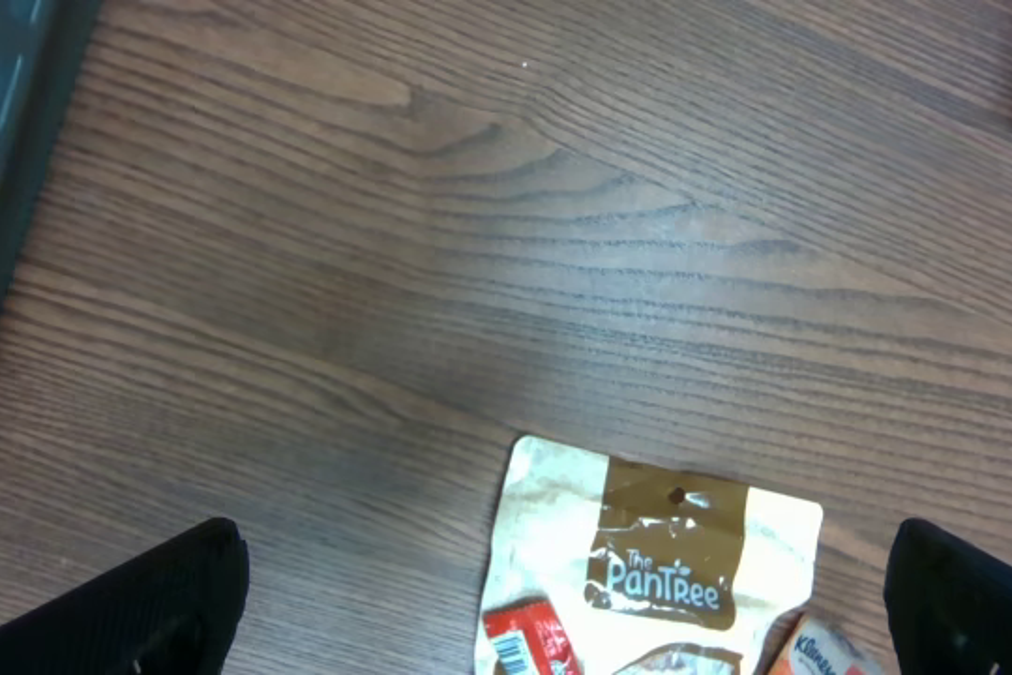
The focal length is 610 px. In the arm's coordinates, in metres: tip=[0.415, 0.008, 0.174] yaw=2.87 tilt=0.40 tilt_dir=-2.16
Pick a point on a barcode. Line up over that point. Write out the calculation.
Barcode: pixel (510, 647)
Going straight down, the gripper lands at: (504, 384)
Gap right in the image ≈ 0.002 m
Gap up in the image ≈ -0.114 m
Image right, in the arm's axes = (cos(yaw), sin(yaw)) = (cos(2.87), sin(2.87)) = (-0.963, 0.268)
Image up, in the arm's axes = (-sin(yaw), cos(yaw)) = (-0.268, -0.963)
Move = gap right * image right + gap up * image up = 0.002 * (-0.963, 0.268) + (-0.114) * (-0.268, -0.963) = (0.029, 0.110) m
Goal = tip + move = (0.415, 0.008) + (0.029, 0.110) = (0.444, 0.118) m
Length of the move = sqrt(0.029^2 + 0.110^2) = 0.114 m
Lined up before the move (within 0.02 m)? 0.114 >= 0.02, so no
